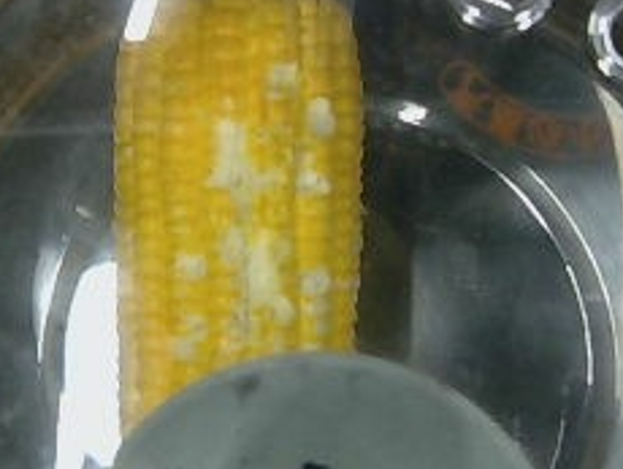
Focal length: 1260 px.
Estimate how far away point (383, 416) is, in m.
0.170
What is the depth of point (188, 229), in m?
0.245
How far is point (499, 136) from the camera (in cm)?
29.0
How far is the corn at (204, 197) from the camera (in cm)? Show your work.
True size ≈ 4.9 cm
Endpoints: (117, 197), (358, 197)
Size in the image = 358 − 117 = 241 px
Distance = focal length × true size ÷ size in the image = 1260 × 4.9 ÷ 241 = 25.6 cm
